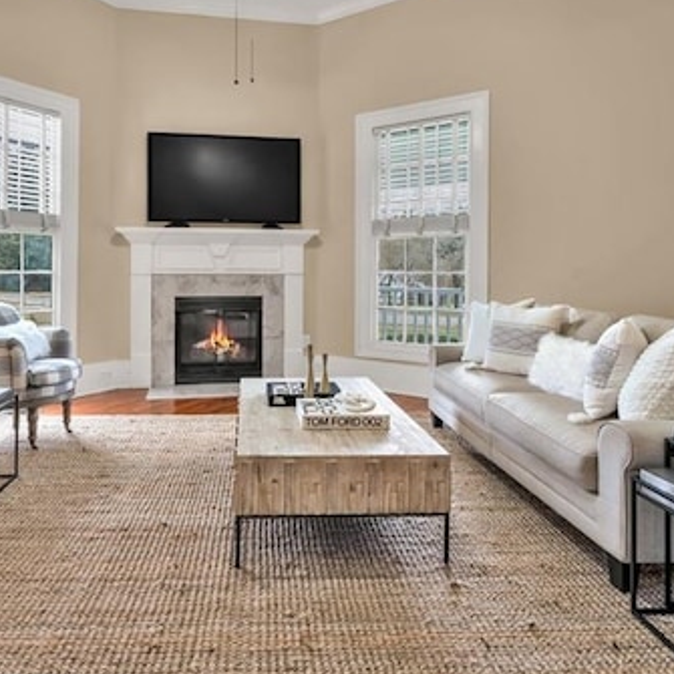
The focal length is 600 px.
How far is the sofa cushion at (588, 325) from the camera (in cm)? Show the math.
Edges: (570, 308), (616, 319)
True size ≈ 28.1 cm
Size in the image = √((616 - 570)² + (319 - 308)²) = 47 px
Depth = focal length · true size / size in the image = 600 · 28.1 / 47 = 358.7 cm
